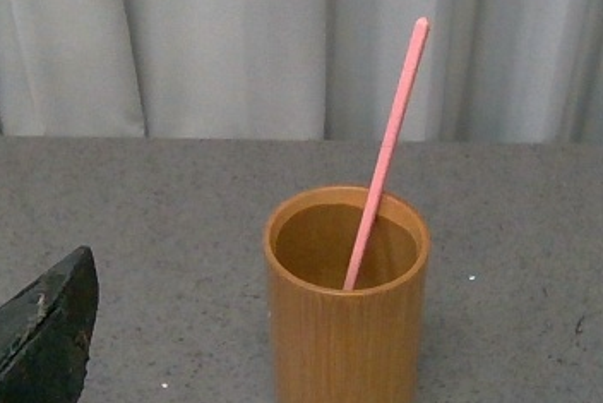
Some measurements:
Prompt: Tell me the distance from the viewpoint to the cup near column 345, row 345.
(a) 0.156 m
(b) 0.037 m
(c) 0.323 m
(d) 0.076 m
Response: c

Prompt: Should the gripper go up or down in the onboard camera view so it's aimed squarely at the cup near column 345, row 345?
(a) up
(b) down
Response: b

